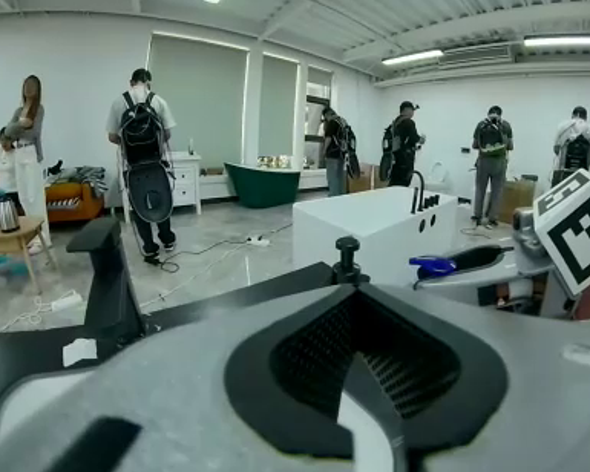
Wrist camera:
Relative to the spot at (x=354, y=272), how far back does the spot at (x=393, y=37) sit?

approximately 2.19 m

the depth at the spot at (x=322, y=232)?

approximately 1.47 m

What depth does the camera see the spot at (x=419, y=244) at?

approximately 1.61 m

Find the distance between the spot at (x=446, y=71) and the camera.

approximately 2.83 m

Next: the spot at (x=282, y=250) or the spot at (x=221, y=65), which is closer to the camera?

the spot at (x=282, y=250)

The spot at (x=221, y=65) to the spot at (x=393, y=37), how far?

approximately 2.88 m

